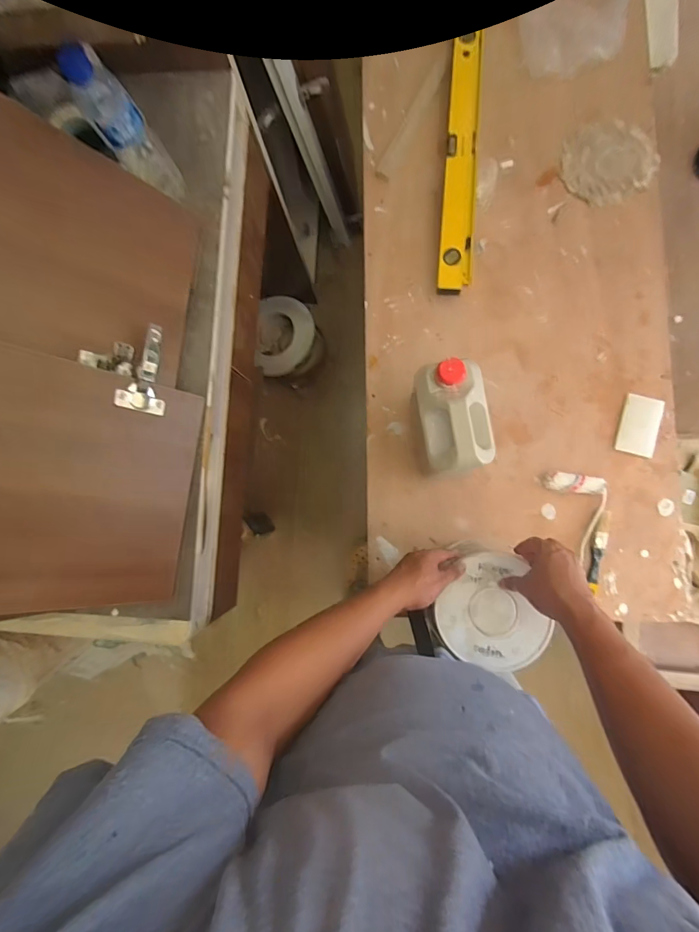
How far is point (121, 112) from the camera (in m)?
0.53
